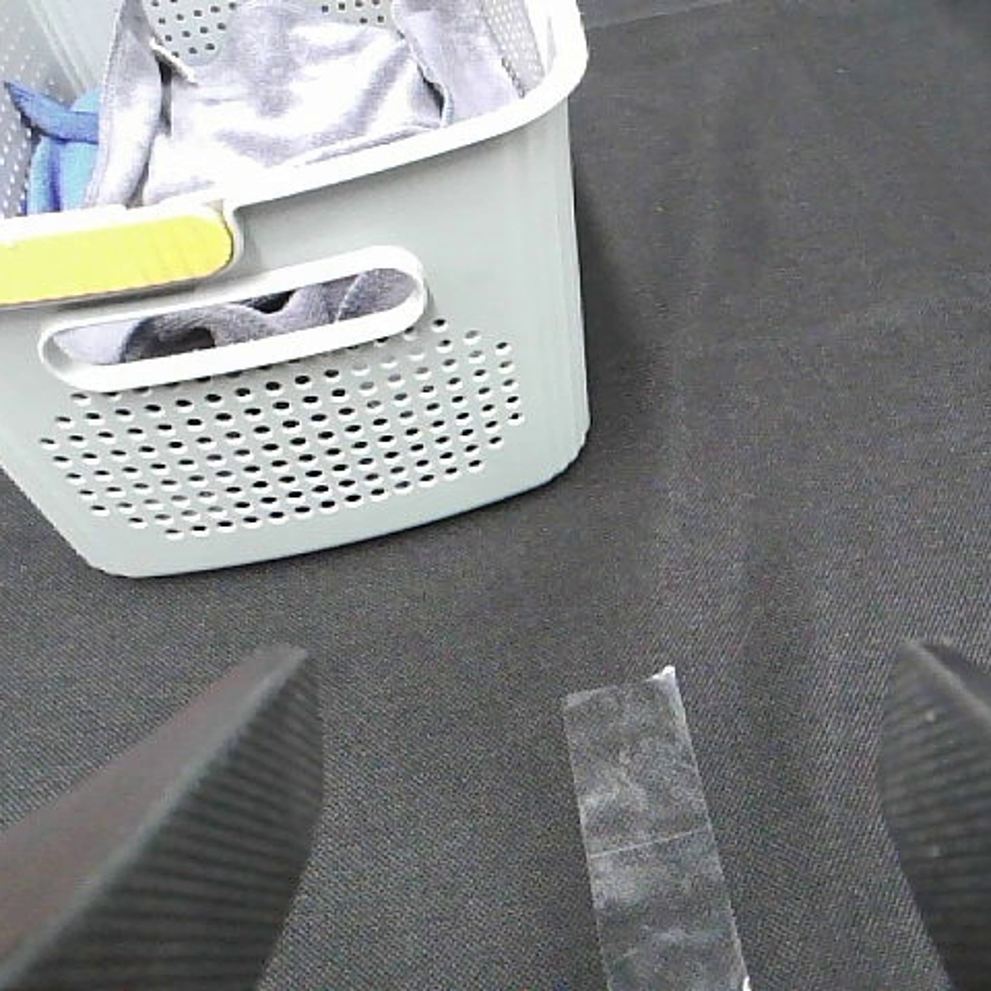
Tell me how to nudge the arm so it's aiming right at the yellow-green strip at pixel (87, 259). 142 mm left; 20 mm up
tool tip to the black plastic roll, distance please black plastic roll not visible
